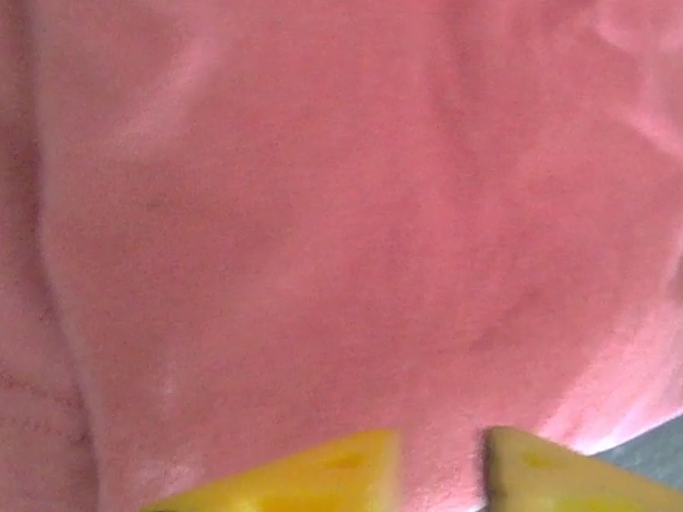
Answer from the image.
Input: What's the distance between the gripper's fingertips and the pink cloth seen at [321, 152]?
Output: The gap from the gripper tips to the pink cloth seen at [321, 152] is around 6.9 centimetres.
